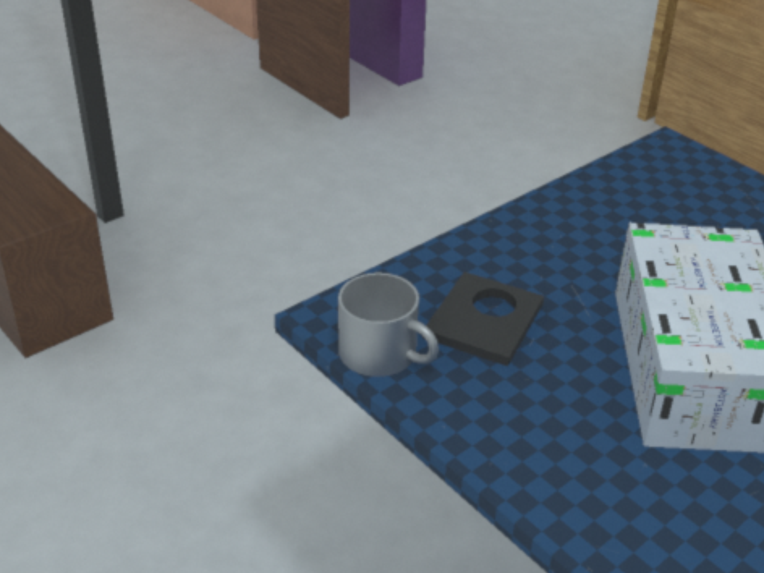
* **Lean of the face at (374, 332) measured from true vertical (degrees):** 0
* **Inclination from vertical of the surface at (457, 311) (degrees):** 90
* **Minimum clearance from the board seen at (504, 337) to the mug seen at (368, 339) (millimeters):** 11
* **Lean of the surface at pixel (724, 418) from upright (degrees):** 0
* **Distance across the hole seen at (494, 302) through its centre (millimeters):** 52
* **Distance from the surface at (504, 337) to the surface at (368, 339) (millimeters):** 164
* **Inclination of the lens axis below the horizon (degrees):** 38
